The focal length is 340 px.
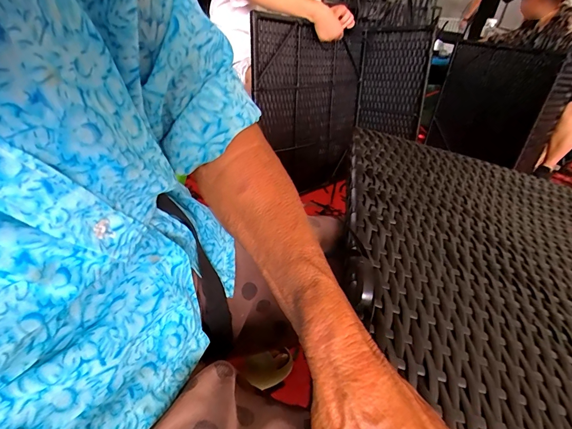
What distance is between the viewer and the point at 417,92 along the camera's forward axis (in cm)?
133.4

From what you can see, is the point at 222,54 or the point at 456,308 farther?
the point at 456,308

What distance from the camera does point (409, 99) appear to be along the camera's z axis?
1361 millimetres

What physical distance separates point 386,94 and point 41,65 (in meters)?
1.453

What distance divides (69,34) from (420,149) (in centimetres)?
56.5

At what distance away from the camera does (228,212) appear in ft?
0.833

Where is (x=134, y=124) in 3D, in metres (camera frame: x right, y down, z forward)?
(-0.090, -0.054, 0.203)

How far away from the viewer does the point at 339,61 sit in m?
1.337

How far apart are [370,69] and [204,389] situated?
1.464 metres

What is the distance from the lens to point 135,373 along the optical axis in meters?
0.238

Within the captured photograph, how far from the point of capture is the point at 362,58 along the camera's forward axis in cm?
142.3

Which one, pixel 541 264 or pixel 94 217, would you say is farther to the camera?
pixel 541 264

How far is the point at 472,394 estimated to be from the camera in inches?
10.93

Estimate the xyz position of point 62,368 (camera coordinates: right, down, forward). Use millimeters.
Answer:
(-127, 88, 194)

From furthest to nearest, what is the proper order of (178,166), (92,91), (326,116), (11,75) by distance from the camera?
1. (326,116)
2. (178,166)
3. (92,91)
4. (11,75)

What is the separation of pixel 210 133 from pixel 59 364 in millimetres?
171

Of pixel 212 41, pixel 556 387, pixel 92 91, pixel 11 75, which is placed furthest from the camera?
pixel 556 387

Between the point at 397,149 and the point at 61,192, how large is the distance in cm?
54.0

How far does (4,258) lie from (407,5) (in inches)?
60.32

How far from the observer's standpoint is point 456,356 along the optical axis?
30.0 centimetres

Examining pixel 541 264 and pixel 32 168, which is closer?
pixel 32 168

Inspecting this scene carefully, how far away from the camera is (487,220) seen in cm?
49.1

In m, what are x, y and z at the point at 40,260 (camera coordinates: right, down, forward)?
(-0.120, 0.022, 0.166)
